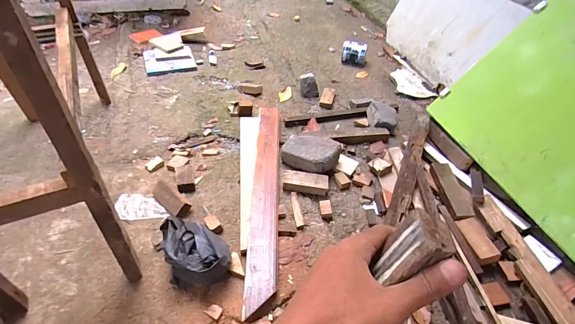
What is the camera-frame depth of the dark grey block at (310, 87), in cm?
156.7
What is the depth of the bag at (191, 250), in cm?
90.0
